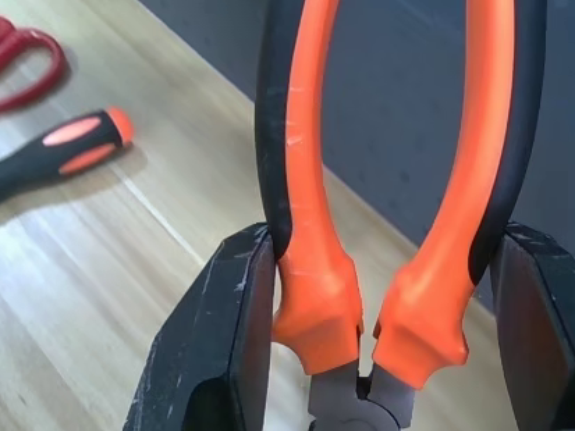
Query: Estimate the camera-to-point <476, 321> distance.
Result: 281 millimetres
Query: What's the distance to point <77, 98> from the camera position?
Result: 349 millimetres
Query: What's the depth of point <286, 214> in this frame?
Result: 110 millimetres
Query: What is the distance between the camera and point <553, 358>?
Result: 82 millimetres
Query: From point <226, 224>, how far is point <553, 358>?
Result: 234 millimetres
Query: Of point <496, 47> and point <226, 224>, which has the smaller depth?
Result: point <496, 47>
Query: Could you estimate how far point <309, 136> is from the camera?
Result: 106 millimetres
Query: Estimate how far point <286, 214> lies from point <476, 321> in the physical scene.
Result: 206 millimetres
